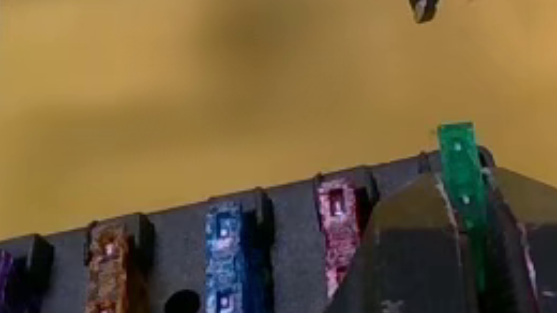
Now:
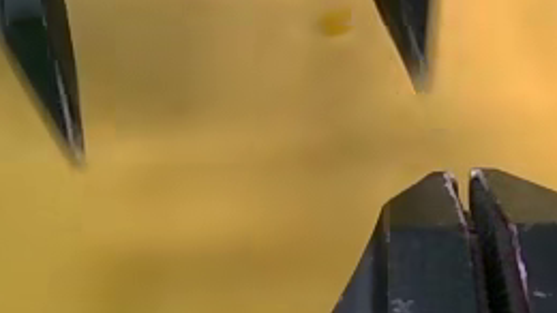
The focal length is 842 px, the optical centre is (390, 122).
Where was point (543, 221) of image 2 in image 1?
on the gripper
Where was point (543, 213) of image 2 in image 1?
on the gripper
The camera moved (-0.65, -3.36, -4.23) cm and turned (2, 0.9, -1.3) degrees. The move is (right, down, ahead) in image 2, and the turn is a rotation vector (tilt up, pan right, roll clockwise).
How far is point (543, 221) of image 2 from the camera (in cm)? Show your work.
Match in image 1: it moves with the camera, so can't triangulate
Estimated depth: about 7.8 cm
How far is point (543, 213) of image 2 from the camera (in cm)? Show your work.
Match in image 1: it moves with the camera, so can't triangulate
Estimated depth: about 8.0 cm
